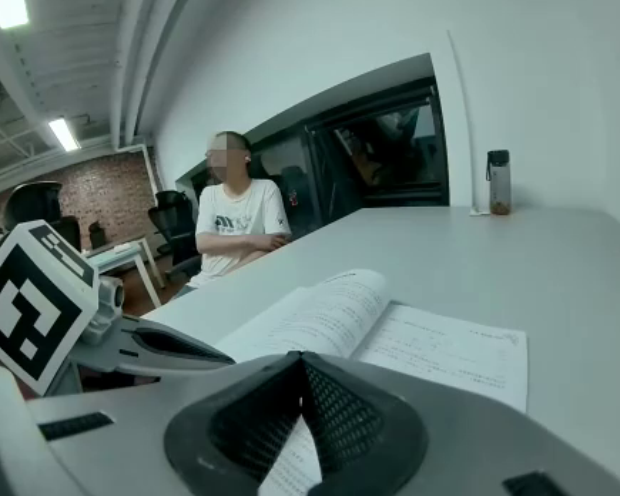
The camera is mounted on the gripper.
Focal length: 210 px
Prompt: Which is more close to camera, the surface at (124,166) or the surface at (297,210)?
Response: surface at (297,210)

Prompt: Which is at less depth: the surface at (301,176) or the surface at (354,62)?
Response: surface at (354,62)

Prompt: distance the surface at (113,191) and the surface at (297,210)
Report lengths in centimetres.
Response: 380

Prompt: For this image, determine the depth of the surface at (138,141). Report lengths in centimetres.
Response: 314

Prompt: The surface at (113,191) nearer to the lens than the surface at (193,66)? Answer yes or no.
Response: no

